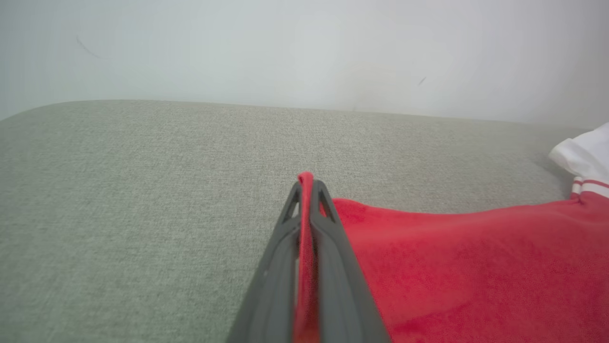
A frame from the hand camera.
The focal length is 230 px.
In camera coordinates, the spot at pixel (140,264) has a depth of 12.3 centimetres.
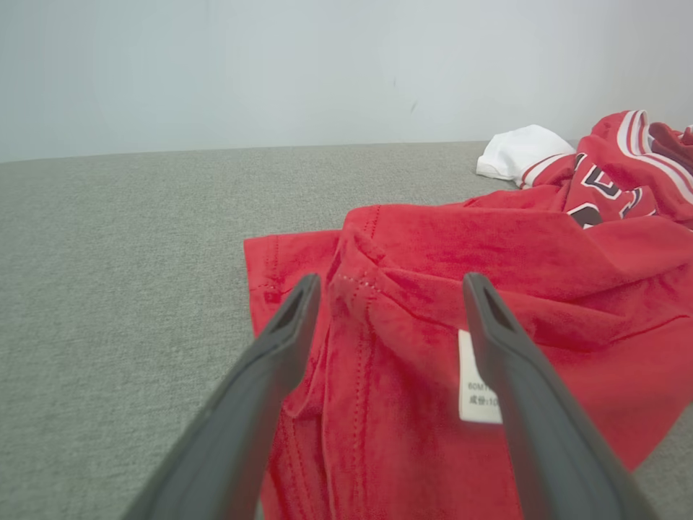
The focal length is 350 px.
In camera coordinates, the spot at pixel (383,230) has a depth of 18.5 centimetres.
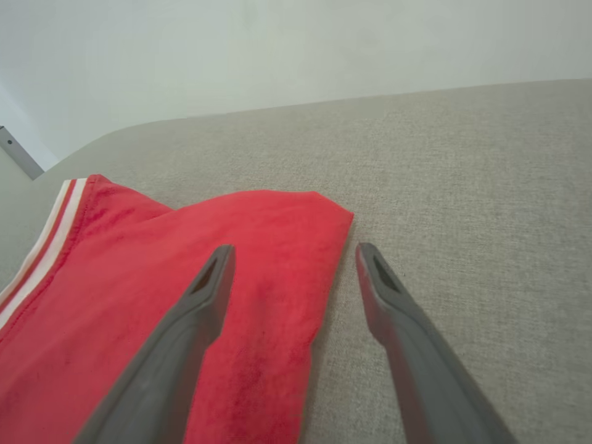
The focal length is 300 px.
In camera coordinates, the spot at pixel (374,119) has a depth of 27.4 centimetres.
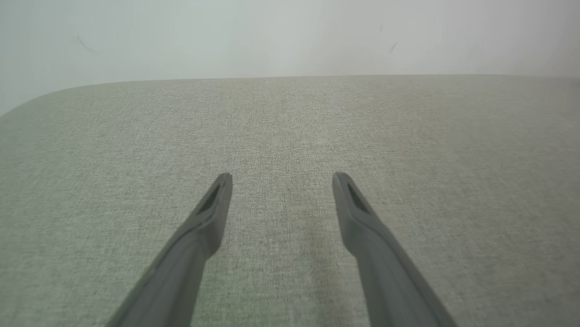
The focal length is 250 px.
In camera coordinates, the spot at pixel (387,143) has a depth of 19.9 centimetres.
